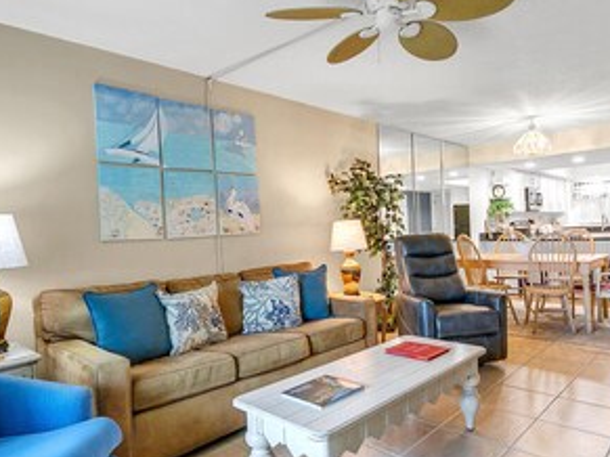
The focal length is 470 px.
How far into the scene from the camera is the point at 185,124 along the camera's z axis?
3.55m

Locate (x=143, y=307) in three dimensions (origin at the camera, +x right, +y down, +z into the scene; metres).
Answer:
(-0.89, 0.46, 2.80)

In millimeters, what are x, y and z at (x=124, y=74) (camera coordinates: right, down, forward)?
(-1144, -1007, 3309)

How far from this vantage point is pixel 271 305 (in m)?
3.32

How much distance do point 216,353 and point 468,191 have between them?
5.58 meters

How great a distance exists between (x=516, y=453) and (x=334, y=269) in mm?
2771

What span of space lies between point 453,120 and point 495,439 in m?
3.59

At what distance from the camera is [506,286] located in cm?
513

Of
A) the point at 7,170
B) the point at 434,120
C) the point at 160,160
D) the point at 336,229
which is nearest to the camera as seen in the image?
the point at 7,170

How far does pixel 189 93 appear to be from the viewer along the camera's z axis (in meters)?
3.60

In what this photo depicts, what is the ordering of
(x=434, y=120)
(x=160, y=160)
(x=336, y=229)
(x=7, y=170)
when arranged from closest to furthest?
(x=7, y=170)
(x=160, y=160)
(x=336, y=229)
(x=434, y=120)

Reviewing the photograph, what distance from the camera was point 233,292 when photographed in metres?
3.36

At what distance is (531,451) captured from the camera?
2.14 m

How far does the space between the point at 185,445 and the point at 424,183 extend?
447 centimetres

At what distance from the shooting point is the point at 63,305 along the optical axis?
2.77 meters

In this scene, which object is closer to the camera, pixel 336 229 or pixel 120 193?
pixel 120 193

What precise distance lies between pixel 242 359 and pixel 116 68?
2.07 metres

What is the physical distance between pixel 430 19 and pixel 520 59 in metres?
1.58

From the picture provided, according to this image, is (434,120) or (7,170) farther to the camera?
(434,120)

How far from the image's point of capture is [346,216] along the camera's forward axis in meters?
4.71

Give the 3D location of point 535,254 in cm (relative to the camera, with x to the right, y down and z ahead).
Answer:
(243, 28, 456)

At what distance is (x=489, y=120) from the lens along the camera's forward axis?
498 centimetres
